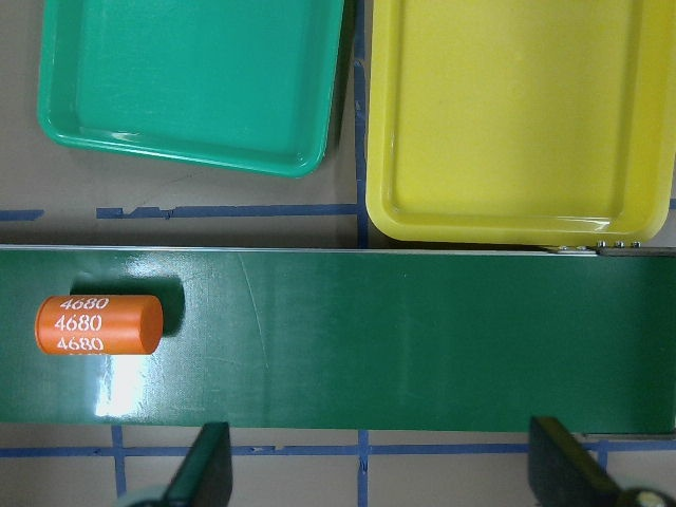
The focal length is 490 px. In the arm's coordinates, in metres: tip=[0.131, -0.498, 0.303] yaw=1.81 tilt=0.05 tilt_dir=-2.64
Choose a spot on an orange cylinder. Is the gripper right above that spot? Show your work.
Orange cylinder: at (74, 324)
Where the gripper would land: (360, 306)
Gap right in the image: about -0.217 m
Gap up in the image: about -0.004 m
Image right, in the arm's axes = (cos(yaw), sin(yaw)) = (cos(1.81), sin(1.81)) = (-0.237, 0.972)
Image up, in the arm's axes = (-sin(yaw), cos(yaw)) = (-0.972, -0.237)
Move = gap right * image right + gap up * image up = -0.217 * (-0.237, 0.972) + (-0.004) * (-0.972, -0.237) = (0.055, -0.210) m
Goal = tip + move = (0.131, -0.498) + (0.055, -0.210) = (0.186, -0.708) m
Distance to move = sqrt(0.055^2 + (-0.210)^2) = 0.217 m
Lined up (within 0.02 m)? 0.217 >= 0.02, so no
